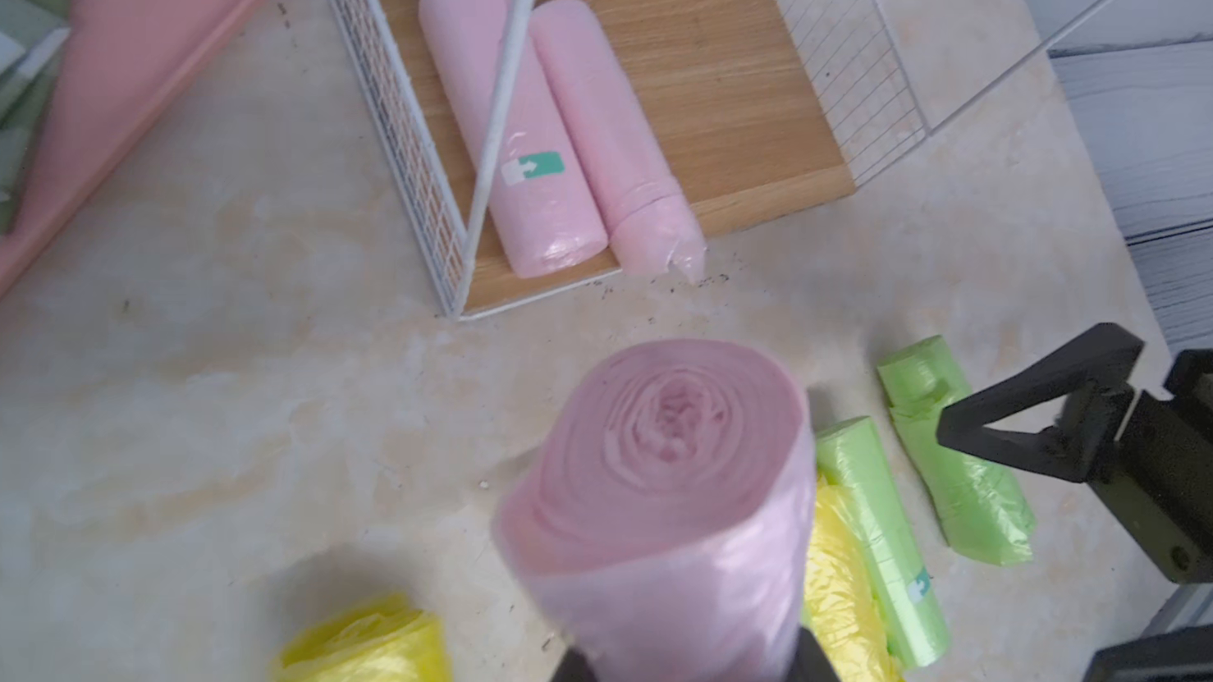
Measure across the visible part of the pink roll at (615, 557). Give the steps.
True span ~ 4.5 cm
Edges: (498, 543), (801, 580)
Apparent span = sqrt((801 - 498)**2 + (580 - 543)**2) = 305 px
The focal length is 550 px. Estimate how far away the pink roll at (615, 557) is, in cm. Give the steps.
Depth = focal length * true span / apparent span = 550 * 4.5 / 305 = 8.1 cm
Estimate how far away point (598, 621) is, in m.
0.07
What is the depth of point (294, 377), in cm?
24.1
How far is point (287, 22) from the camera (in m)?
0.27
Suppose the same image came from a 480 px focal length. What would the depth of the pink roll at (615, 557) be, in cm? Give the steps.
Depth = focal length * true span / apparent span = 480 * 4.5 / 305 = 7.1 cm
